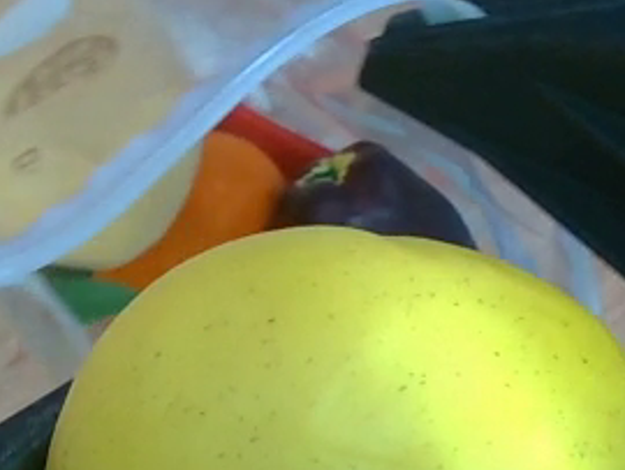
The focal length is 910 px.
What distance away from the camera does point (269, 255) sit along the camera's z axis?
105 mm

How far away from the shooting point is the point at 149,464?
9.0 cm

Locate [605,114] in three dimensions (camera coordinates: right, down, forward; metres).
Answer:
(0.052, -0.021, 0.159)

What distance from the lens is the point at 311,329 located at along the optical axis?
95mm

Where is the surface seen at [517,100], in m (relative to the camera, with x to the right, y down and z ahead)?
(0.038, -0.024, 0.166)

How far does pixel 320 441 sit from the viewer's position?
87 mm

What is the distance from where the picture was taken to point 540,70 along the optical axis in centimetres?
15.8

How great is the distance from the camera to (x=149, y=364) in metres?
0.10

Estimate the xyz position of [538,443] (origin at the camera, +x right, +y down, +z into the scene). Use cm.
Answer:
(2.3, 2.1, 9.0)

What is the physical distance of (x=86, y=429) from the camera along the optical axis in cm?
9.9

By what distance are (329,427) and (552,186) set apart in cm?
10.3

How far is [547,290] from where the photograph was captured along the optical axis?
110 millimetres

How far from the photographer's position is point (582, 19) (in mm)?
152
